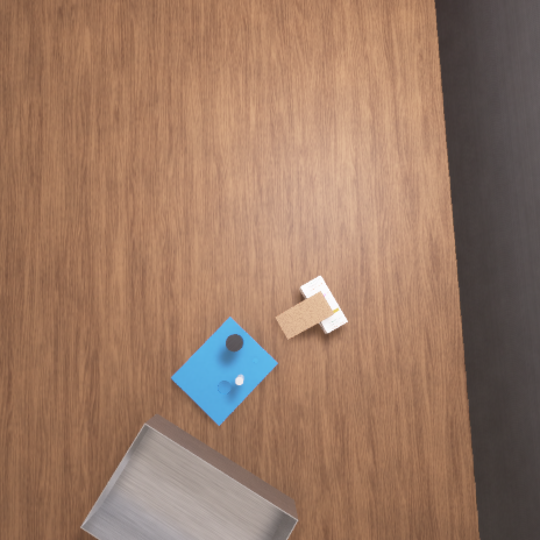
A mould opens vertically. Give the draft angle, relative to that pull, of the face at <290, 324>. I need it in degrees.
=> ~60 deg
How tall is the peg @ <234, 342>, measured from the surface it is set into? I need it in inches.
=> ~1.6 inches
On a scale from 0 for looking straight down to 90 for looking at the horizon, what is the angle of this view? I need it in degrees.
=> ~8 deg
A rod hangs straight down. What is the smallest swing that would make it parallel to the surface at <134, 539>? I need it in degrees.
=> ~0 deg
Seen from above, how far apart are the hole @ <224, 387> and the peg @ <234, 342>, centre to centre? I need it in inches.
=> ~3.0 inches
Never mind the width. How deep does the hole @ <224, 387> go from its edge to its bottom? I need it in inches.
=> ~0.3 inches
